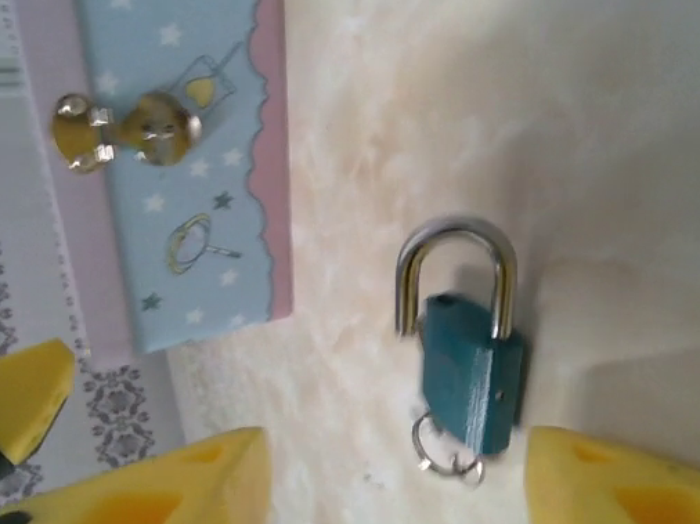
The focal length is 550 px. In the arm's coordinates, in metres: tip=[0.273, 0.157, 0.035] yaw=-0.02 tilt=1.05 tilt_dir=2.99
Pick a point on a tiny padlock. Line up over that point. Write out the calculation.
Tiny padlock: at (471, 343)
Where the gripper would land: (483, 420)
Error right in the image ~ -0.005 m
Error up in the image ~ 0.014 m
Image right, in the arm's axes = (cos(yaw), sin(yaw)) = (cos(-0.02), sin(-0.02)) = (1.000, -0.020)
Image up, in the arm's axes = (-sin(yaw), cos(yaw)) = (0.020, 1.000)
Move = error right * image right + error up * image up = -0.005 * (1.000, -0.020) + 0.014 * (0.020, 1.000) = (-0.005, 0.014) m
New position = tip + move = (0.273, 0.157) + (-0.005, 0.014) = (0.268, 0.171) m
Distance to move = sqrt((-0.005)**2 + 0.014**2) = 0.015 m
Lined up before the move (within 0.02 m)? 0.015 < 0.02, so yes
